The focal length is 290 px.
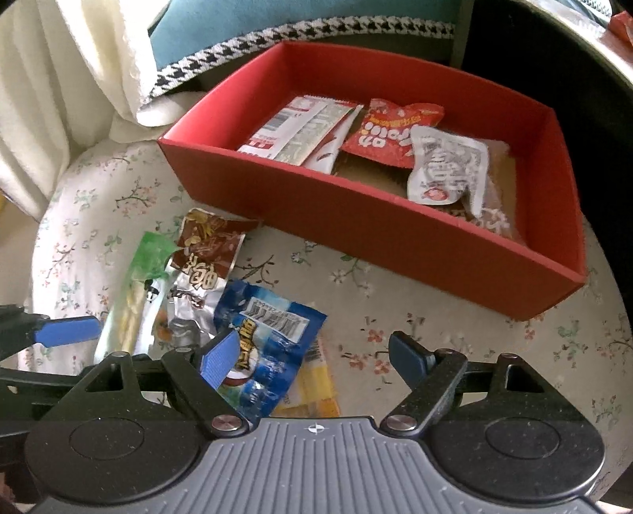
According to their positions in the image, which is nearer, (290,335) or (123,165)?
(290,335)

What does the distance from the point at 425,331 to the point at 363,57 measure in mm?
248

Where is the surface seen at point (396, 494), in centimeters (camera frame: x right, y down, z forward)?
(1.3, 3.8, 3.7)

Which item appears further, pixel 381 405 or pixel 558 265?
pixel 381 405

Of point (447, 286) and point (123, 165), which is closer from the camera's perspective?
point (447, 286)

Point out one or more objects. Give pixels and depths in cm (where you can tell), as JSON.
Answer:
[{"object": "green packet", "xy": [134, 300], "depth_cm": 17.6}, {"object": "brown packet", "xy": [209, 245], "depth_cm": 19.2}, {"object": "dark table", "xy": [573, 79]}, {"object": "teal cushion", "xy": [276, 15], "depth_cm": 21.3}, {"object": "red box", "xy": [356, 213], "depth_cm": 15.6}, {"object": "blue packet", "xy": [269, 336], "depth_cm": 16.0}]

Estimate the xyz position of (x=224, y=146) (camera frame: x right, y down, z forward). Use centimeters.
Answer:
(-8.1, -10.6, 23.7)

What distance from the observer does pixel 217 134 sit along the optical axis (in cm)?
22.2

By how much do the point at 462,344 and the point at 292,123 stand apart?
0.697 ft

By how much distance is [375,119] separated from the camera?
242 mm

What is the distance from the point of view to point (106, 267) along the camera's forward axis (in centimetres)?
21.2

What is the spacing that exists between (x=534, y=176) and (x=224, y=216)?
0.266 meters

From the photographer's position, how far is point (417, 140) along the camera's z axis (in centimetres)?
21.3

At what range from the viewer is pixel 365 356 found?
17.5 cm

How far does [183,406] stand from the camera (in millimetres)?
66

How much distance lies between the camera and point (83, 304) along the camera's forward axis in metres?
0.199

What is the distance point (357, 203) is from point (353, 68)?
7.49 inches

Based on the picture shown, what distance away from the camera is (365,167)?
231mm
